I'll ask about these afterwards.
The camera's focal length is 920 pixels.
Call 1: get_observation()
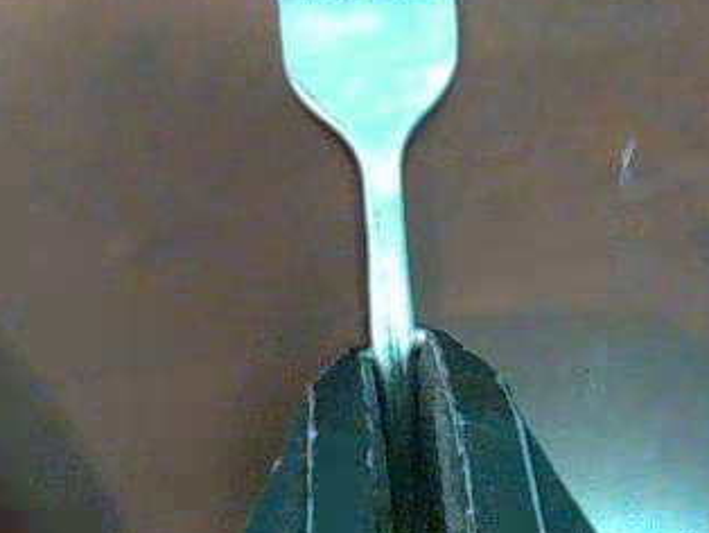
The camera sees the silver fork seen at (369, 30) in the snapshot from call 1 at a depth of 0.11 m.
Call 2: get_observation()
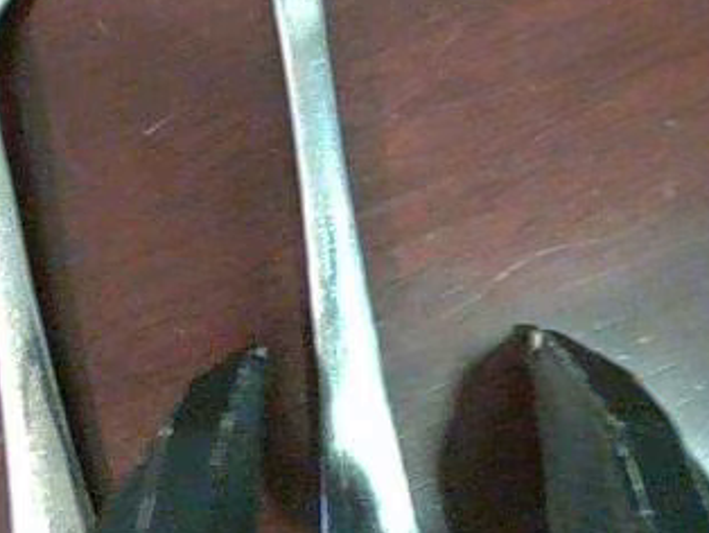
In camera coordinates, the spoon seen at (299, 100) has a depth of 0.11 m.
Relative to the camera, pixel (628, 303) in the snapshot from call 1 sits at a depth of 0.11 m.
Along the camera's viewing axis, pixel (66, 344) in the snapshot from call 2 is 0.11 m out.
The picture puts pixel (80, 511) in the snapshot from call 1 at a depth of 0.11 m.
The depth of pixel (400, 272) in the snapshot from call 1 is 0.11 m.
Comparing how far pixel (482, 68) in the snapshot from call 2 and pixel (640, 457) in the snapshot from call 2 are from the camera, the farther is pixel (482, 68) in the snapshot from call 2.
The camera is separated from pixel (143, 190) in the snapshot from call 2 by 0.11 m.
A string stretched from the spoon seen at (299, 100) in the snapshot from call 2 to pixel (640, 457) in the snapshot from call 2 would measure 0.06 m.
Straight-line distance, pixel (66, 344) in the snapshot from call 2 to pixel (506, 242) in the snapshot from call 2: 0.06 m.
